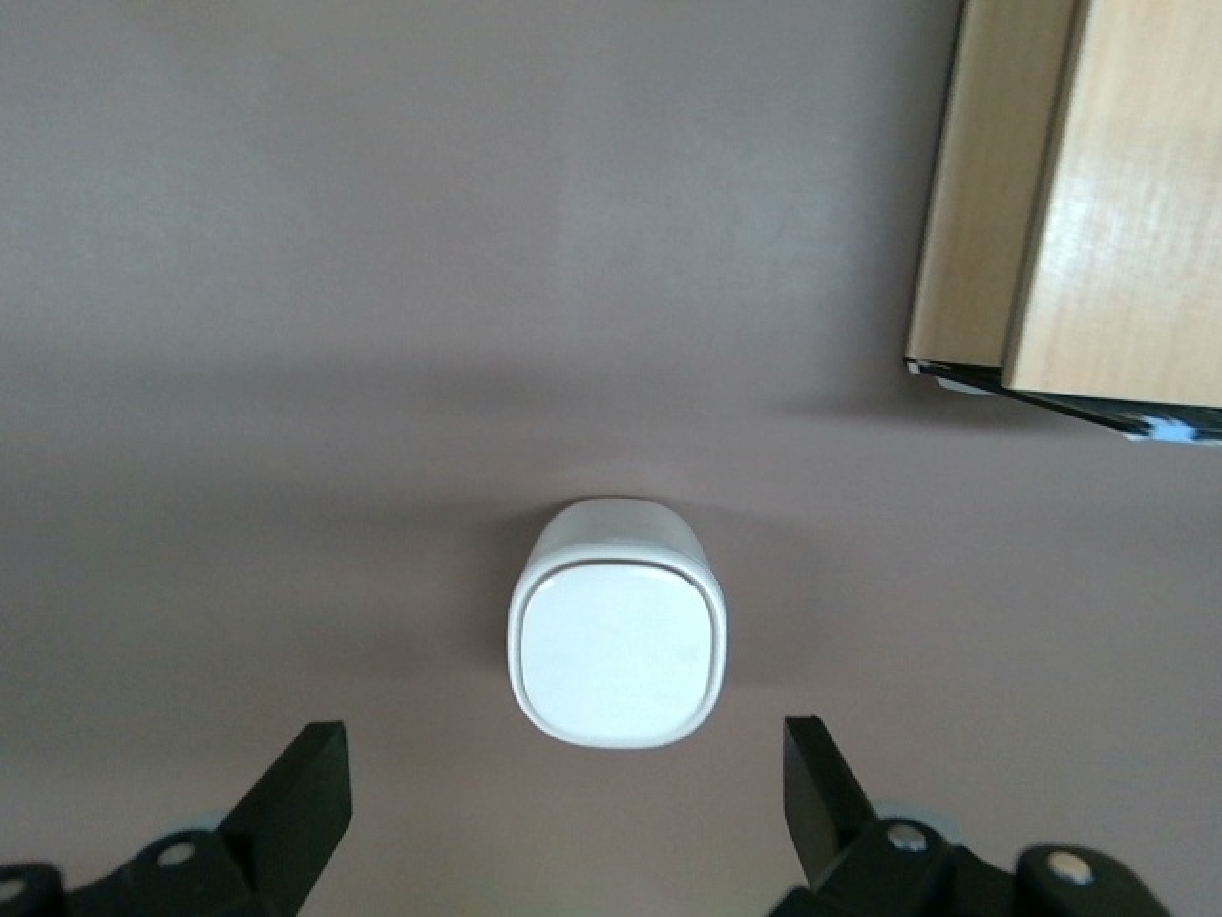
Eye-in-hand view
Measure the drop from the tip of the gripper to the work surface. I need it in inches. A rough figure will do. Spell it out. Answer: Sixteen inches
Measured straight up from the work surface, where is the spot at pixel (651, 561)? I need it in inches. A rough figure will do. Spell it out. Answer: Five inches
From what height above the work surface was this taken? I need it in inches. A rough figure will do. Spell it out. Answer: Twenty-one inches
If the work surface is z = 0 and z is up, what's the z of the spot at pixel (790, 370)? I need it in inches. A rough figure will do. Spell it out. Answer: Zero inches
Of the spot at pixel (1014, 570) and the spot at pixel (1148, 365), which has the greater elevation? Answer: The spot at pixel (1148, 365)
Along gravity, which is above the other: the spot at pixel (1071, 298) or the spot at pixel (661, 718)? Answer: The spot at pixel (1071, 298)
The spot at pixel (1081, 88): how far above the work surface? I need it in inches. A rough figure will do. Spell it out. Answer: Six inches
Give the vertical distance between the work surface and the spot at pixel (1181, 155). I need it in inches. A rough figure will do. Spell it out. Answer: Six inches
